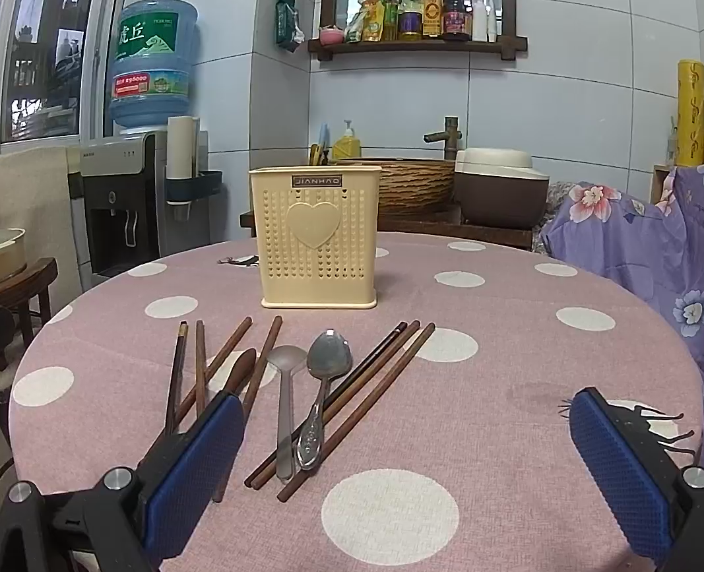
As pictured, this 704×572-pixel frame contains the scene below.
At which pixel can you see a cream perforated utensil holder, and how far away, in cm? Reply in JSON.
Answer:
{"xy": [315, 237], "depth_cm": 43.1}

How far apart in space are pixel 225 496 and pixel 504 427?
0.599 feet

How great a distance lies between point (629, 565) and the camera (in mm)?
127

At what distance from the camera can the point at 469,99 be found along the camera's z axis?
1240 mm

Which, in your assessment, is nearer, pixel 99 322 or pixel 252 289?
pixel 99 322

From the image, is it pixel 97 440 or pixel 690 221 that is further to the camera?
pixel 690 221

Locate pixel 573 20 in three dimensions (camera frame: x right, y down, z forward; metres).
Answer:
(0.728, -0.921, 1.019)

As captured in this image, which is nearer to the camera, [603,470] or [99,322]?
[603,470]

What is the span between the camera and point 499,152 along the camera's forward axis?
842mm

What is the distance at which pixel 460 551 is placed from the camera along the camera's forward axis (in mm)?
159

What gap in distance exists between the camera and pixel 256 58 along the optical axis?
1.056m

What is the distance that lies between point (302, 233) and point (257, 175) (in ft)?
0.259

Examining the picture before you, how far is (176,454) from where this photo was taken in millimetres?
78

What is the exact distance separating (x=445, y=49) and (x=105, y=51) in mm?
1163

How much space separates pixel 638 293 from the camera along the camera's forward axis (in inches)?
28.55

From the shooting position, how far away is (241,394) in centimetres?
29.8

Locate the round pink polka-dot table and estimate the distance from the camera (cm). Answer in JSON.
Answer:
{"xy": [472, 353], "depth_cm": 35.1}

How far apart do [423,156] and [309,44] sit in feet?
1.986

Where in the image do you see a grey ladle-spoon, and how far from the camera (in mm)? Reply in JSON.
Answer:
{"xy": [286, 406], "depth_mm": 279}

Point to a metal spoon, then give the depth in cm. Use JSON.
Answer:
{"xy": [322, 389], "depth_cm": 29.6}

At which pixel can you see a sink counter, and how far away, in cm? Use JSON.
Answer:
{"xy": [426, 194], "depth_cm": 102.8}

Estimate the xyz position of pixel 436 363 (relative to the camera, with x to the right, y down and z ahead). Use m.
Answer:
(0.071, 0.067, 0.337)

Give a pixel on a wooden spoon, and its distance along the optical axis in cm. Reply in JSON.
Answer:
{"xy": [239, 373], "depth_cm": 30.9}
